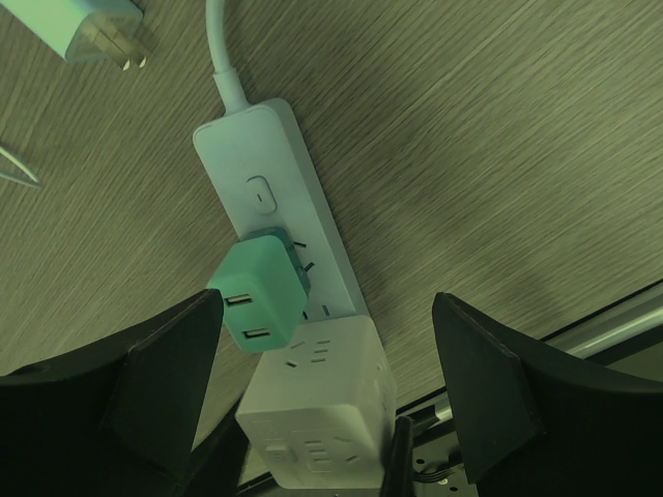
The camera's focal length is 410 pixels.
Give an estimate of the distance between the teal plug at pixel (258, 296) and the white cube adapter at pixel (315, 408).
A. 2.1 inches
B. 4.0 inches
A
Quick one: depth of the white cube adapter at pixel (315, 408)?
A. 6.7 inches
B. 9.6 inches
A
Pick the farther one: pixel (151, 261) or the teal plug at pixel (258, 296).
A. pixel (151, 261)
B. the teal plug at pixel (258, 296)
A
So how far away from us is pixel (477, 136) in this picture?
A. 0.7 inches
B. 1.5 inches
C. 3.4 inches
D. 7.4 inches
D
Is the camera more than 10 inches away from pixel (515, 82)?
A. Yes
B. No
B
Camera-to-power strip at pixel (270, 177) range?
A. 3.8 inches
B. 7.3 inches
B
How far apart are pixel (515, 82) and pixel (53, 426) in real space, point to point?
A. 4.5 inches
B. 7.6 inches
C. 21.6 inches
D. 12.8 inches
B
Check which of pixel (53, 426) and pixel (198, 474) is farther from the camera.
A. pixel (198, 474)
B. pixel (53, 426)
A
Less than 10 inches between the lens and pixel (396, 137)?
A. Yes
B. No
A
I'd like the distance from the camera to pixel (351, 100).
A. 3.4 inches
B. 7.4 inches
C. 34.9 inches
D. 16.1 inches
B
